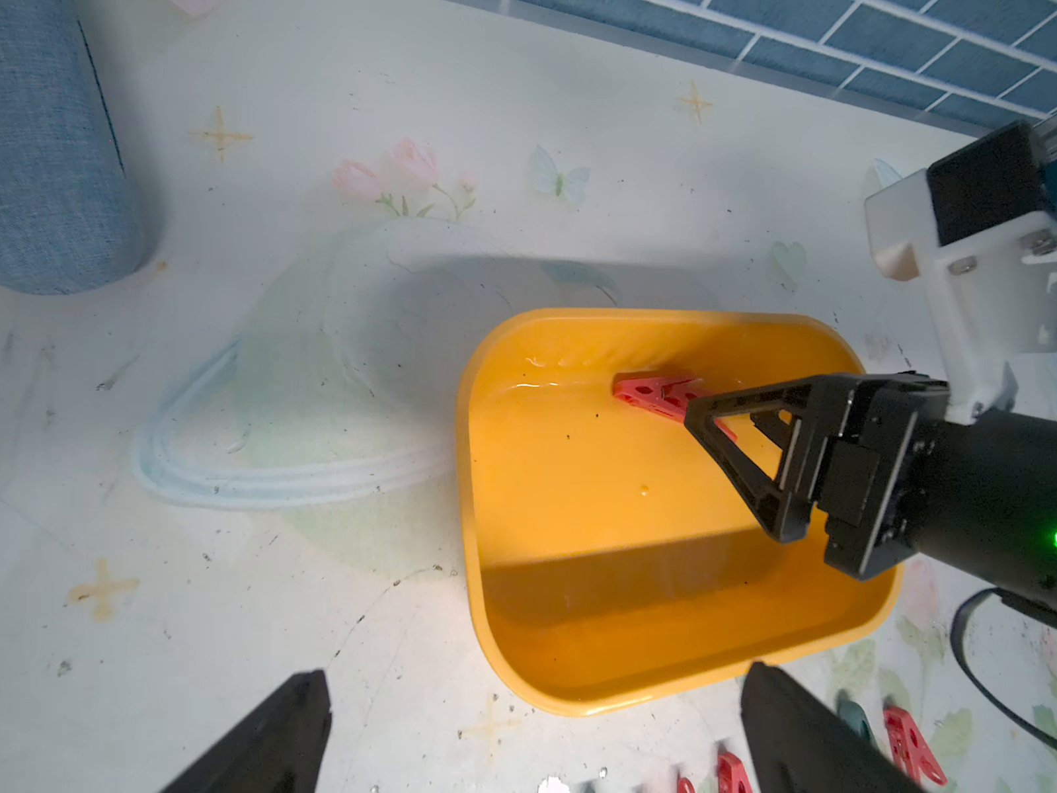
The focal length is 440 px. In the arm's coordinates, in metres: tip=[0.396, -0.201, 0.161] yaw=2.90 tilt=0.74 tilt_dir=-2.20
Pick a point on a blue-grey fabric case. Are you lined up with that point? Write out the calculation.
Blue-grey fabric case: pixel (16, 137)
Where the gripper would land, going straight down: (464, 606)
Gap right in the image ≈ -0.181 m
Gap up in the image ≈ 0.172 m
Image right, in the arm's axes = (cos(yaw), sin(yaw)) = (cos(2.90), sin(2.90)) = (-0.971, 0.239)
Image up, in the arm's axes = (-sin(yaw), cos(yaw)) = (-0.239, -0.971)
Move = gap right × image right + gap up × image up = -0.181 × (-0.971, 0.239) + 0.172 × (-0.239, -0.971) = (0.135, -0.210) m
New position = tip + move = (0.396, -0.201) + (0.135, -0.210) = (0.531, -0.411) m
Distance to move = √(0.135² + (-0.210)²) = 0.250 m
Lined up (within 0.02 m)? 0.250 ≥ 0.02, so no
